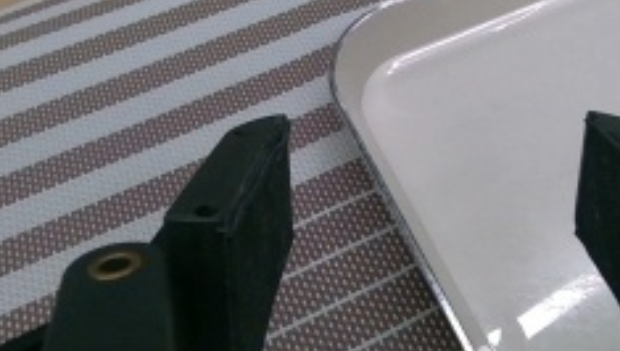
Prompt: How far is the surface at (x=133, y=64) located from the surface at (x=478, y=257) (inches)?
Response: ~5.3 in

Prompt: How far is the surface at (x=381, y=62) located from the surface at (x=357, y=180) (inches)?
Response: ~1.7 in

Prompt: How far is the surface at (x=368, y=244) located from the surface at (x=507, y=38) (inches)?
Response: ~3.5 in

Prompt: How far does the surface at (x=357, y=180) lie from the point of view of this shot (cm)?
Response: It's about 17.1 cm away.

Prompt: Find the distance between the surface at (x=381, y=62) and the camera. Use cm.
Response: Around 18.7 cm.

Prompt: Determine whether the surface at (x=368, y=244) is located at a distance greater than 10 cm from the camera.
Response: yes

